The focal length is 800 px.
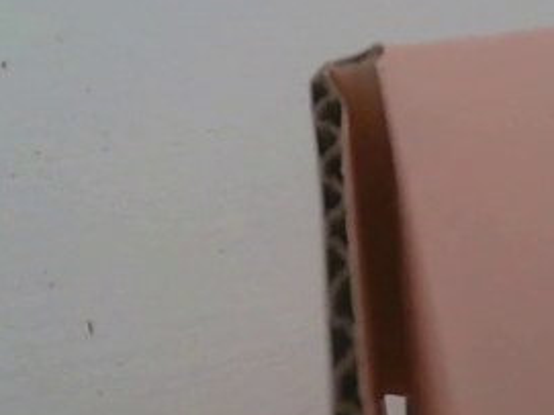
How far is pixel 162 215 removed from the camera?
16.1 centimetres

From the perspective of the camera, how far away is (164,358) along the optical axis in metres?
0.153

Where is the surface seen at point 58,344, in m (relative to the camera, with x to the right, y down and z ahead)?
(-0.039, 0.025, 0.149)

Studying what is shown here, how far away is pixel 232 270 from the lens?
0.162 metres

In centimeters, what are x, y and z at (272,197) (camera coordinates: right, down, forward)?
(0.0, -0.2, 16.9)

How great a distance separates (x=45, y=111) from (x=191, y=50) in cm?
3.2

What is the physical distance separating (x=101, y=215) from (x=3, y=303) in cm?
2.4

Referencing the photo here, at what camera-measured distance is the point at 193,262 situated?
16.0cm

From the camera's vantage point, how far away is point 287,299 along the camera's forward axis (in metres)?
0.163

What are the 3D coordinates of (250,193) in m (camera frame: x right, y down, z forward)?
(-0.005, -0.003, 0.168)

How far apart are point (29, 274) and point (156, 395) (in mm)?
31

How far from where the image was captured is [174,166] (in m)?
0.165

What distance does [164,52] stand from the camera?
17.2 cm

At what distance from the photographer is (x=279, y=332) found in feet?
0.526

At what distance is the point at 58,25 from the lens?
0.167 metres
